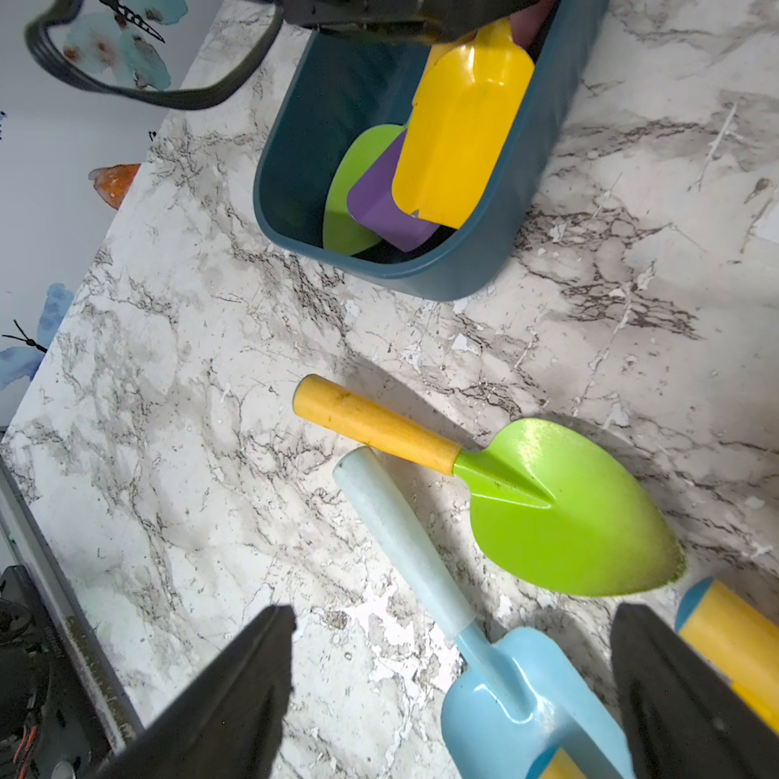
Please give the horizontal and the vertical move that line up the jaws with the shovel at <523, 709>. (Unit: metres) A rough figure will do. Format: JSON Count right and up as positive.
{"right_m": 0.04, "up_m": -0.13}
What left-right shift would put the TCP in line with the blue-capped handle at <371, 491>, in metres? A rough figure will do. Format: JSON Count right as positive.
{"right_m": -0.04}
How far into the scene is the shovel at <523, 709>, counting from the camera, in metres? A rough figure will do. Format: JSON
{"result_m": 0.20}
